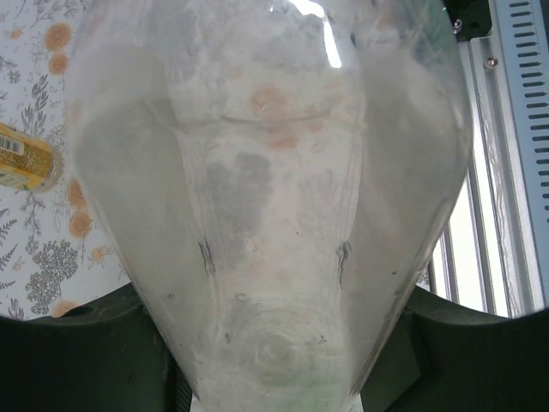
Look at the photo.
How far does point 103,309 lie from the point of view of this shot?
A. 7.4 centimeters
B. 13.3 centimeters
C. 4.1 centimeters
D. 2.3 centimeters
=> A
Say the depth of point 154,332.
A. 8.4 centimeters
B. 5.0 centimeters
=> A
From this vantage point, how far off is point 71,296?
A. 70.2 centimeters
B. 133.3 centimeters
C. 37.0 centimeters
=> C
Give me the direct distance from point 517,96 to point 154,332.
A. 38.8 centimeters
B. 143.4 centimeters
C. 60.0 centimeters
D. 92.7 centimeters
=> A
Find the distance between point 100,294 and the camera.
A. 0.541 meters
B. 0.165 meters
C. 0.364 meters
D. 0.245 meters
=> C
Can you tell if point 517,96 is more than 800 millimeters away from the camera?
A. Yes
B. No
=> B
